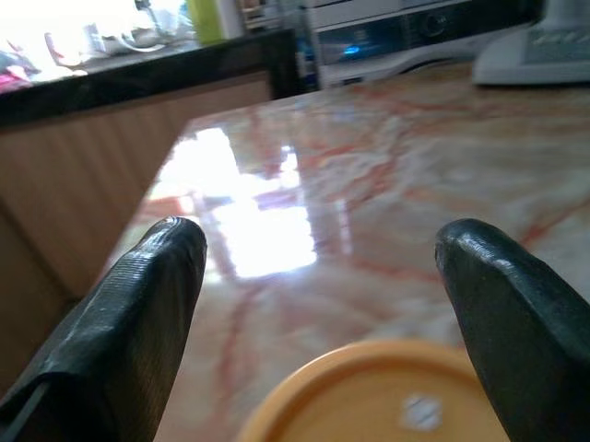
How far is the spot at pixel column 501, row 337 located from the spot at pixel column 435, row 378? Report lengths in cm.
9.2
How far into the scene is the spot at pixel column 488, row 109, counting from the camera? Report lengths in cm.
53.6
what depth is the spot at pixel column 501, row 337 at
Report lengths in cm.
7.3
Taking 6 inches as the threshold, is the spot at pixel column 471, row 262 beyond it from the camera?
no
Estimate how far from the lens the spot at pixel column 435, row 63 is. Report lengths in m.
0.933
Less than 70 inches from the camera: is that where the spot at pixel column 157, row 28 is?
yes
